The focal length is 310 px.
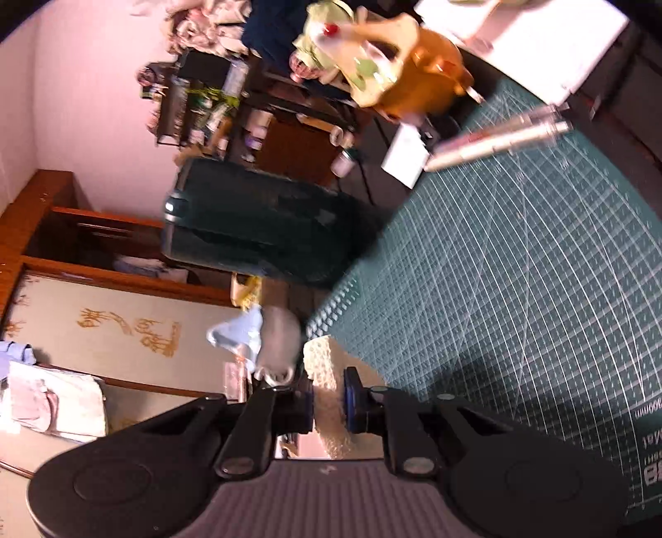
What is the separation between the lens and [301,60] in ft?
2.74

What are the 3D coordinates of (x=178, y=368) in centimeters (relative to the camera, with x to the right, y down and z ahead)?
(-91.5, 39.8, 168.2)

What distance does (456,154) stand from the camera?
209 millimetres

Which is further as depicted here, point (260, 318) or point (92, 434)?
point (92, 434)

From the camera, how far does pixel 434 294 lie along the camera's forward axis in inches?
9.24

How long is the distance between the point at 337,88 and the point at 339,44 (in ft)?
3.37

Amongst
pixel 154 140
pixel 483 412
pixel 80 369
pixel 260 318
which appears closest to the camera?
pixel 483 412

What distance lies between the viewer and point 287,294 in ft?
1.96

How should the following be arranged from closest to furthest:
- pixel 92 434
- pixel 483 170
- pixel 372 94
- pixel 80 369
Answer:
1. pixel 483 170
2. pixel 372 94
3. pixel 92 434
4. pixel 80 369

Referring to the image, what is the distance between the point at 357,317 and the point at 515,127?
0.25 meters

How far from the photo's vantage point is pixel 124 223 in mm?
2068

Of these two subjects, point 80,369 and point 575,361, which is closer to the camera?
point 575,361

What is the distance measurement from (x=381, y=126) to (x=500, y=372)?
0.35m

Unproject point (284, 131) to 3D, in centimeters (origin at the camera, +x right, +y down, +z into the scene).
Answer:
(-27.3, -106.4, 168.3)

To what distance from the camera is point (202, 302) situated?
6.645 feet

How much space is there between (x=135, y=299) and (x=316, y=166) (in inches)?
59.77

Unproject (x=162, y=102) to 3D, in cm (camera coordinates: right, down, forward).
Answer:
(-111.8, -134.5, 151.5)

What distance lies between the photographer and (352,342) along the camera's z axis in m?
0.34

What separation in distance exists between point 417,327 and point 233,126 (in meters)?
1.90

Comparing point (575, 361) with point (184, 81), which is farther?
point (184, 81)

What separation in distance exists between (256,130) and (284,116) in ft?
0.76

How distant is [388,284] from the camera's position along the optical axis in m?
0.29

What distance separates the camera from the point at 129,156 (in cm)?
189.8
